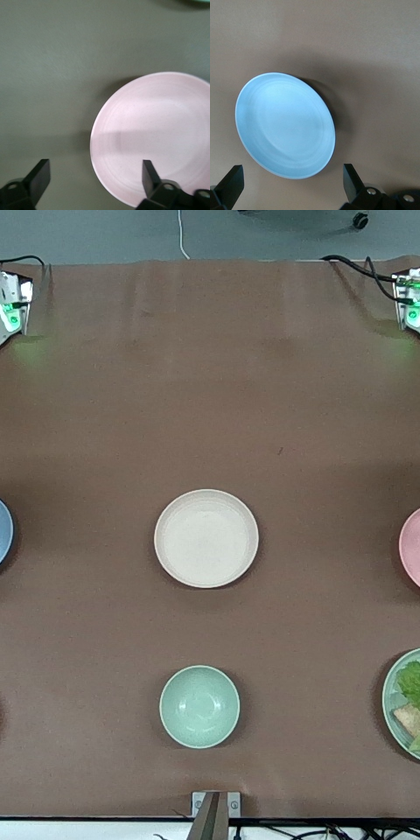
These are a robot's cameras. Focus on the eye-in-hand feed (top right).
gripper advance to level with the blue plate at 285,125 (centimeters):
16.1
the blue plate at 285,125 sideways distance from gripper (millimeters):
left: 24
